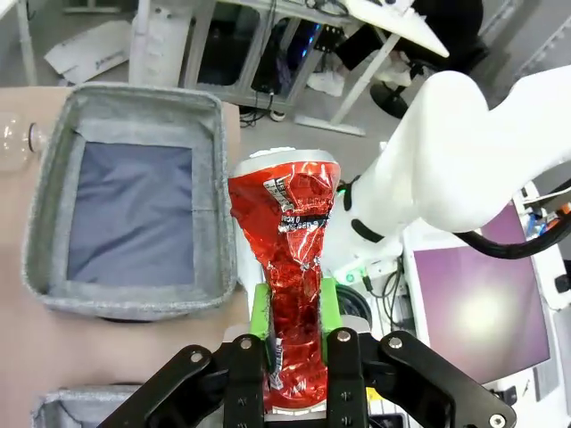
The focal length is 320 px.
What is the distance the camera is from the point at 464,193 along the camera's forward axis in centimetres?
30.2

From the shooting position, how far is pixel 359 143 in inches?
81.62

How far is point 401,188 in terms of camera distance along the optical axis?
402 millimetres

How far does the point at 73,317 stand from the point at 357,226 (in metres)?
0.420

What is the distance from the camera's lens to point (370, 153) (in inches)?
81.47

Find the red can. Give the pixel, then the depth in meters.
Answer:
(290, 224), 0.130 meters

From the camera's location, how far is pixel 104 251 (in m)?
0.349

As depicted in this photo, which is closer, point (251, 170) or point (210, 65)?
point (251, 170)

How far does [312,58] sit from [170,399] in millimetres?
1606

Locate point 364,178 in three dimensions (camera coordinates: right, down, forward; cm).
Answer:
(11.9, -6.1, 47.8)

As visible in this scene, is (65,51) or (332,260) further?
(65,51)

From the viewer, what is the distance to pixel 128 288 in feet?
1.125

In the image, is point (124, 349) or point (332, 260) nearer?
point (124, 349)

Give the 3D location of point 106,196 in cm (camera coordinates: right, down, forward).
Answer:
(-23.6, -3.0, 38.0)

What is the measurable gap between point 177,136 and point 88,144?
136 millimetres

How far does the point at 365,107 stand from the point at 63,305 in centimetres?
239.4

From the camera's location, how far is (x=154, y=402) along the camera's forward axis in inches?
3.11

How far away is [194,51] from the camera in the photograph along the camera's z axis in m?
1.355
